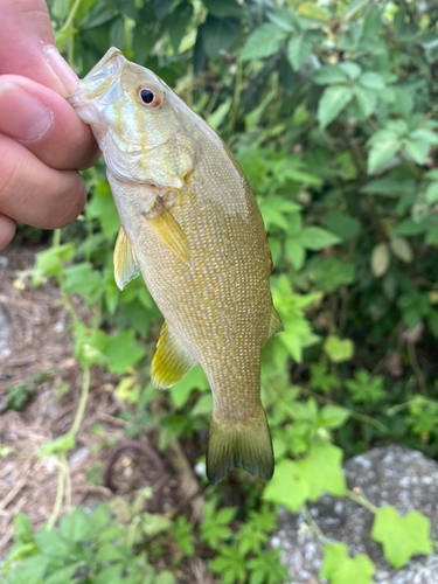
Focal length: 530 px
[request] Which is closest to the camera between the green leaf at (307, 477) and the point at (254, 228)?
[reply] the point at (254, 228)
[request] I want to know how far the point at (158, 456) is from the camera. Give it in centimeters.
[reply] 47.3 centimetres
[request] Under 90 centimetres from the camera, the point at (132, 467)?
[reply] yes
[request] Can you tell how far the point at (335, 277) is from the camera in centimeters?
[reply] 43.8 centimetres
